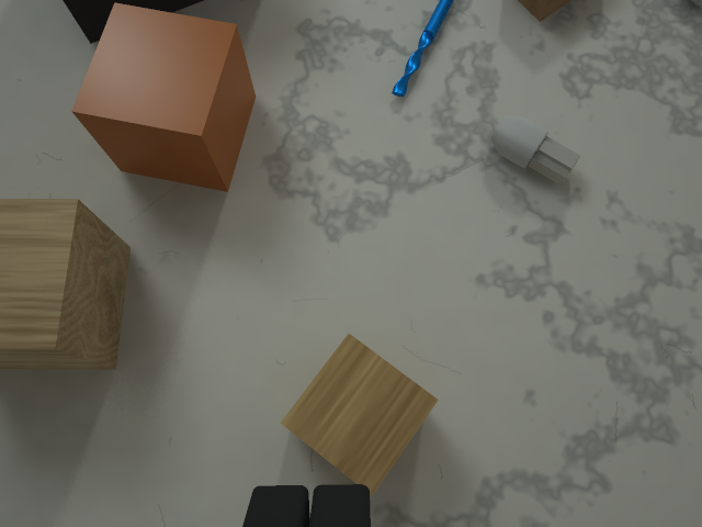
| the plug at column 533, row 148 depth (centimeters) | 22.8 |
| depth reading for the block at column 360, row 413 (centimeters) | 17.9 |
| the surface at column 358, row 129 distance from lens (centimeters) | 24.5 |
